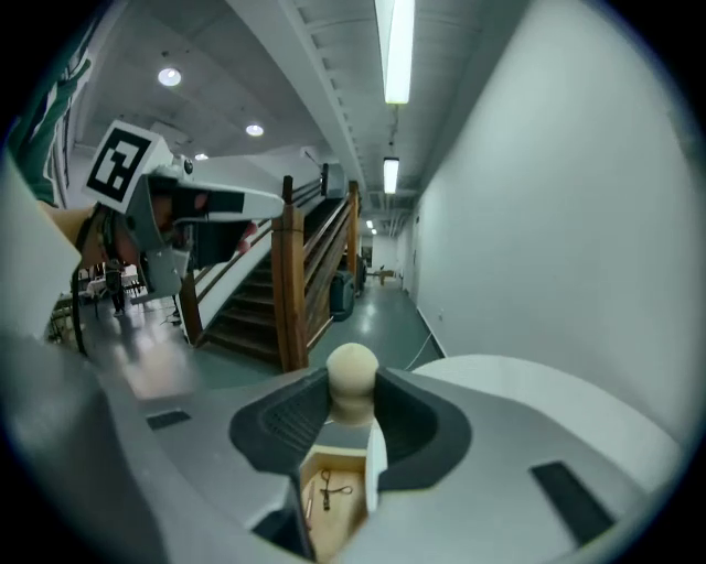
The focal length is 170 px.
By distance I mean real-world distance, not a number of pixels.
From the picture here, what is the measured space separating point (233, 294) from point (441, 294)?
2600 millimetres

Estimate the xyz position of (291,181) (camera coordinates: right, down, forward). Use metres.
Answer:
(-1.237, -2.133, 2.965)

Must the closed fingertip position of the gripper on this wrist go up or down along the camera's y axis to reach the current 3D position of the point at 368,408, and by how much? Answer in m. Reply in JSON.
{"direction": "down", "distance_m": 0.031}

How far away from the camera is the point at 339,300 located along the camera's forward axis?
2360 mm

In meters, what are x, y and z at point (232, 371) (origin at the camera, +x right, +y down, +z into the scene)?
(-1.067, 0.769, 1.190)

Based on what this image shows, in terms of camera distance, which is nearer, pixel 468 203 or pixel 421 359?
pixel 468 203

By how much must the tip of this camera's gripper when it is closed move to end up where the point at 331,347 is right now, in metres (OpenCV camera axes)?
(-0.225, 0.639, 1.667)

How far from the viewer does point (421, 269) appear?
276.5 centimetres

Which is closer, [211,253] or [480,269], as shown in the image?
[211,253]

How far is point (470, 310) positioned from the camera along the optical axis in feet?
3.433

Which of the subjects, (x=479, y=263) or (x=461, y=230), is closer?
(x=479, y=263)

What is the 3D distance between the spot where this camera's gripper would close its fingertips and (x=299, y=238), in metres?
1.042

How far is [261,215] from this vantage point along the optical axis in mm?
142

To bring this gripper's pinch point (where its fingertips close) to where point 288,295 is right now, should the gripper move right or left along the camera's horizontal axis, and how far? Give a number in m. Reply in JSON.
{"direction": "left", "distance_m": 0.401}

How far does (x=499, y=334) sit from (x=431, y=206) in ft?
6.687

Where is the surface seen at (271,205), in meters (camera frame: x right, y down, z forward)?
(-0.080, -0.080, 0.147)

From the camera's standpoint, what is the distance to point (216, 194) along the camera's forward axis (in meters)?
0.103

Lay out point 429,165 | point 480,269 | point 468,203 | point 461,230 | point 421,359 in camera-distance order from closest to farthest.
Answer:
point 480,269
point 468,203
point 461,230
point 421,359
point 429,165

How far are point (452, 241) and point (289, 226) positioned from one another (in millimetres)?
1428

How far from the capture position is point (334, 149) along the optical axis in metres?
1.730

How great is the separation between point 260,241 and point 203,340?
175.1 centimetres

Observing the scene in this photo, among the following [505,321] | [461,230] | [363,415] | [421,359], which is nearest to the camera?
[363,415]

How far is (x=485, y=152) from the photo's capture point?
0.717 m

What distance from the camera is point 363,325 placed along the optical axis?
235.9cm

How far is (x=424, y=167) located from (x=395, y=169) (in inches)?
33.23

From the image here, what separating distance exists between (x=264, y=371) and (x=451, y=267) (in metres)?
1.966

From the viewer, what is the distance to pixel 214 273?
174.8cm
